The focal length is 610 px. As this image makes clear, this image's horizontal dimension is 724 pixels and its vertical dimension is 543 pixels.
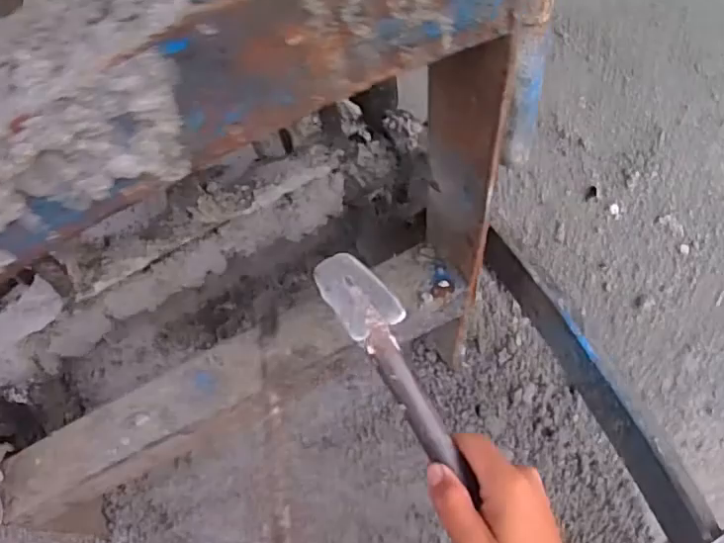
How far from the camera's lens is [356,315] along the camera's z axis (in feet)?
1.048

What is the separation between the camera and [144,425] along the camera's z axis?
422mm

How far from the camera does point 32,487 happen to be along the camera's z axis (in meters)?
0.405

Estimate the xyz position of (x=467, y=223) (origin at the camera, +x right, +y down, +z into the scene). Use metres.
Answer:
(0.069, -0.032, 0.392)

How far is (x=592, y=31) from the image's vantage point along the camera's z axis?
3.007ft

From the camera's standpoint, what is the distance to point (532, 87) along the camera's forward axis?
52.9 centimetres

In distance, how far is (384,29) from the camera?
0.201m

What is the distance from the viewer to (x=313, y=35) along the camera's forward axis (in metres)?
0.189

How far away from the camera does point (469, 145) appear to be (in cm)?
32.9

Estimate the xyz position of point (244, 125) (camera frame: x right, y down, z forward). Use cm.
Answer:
(-4.0, -5.2, 20.5)

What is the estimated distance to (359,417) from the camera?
63.8cm
